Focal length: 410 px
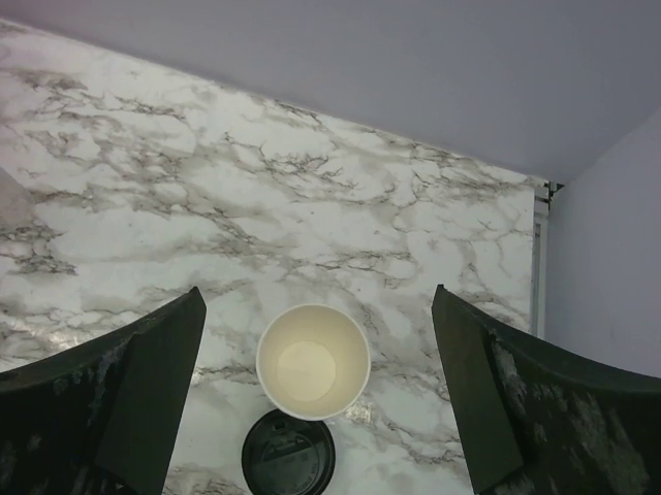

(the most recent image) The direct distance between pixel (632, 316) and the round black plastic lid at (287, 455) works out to 39.4 cm.
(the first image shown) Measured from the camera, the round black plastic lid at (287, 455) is 40.6 cm away.
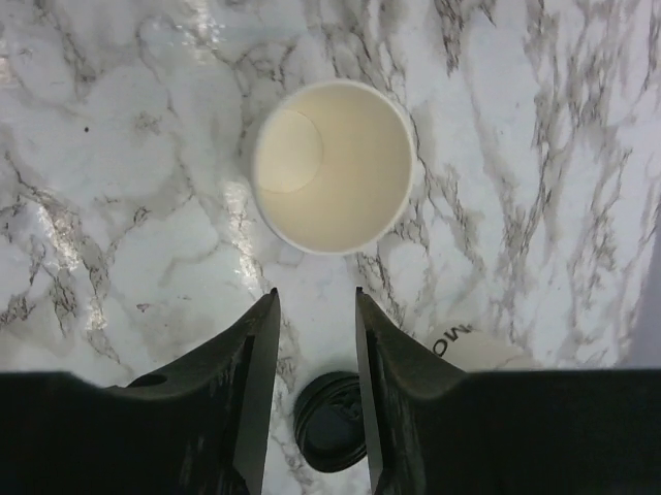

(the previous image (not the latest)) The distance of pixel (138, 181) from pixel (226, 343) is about 24.4 cm.
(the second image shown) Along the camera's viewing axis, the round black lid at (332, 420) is 37.3 cm out.
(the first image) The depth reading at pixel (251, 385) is 44.8 cm.
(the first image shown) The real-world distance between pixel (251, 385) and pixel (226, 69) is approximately 43.8 cm.
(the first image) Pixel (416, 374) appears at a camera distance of 47.9 cm.
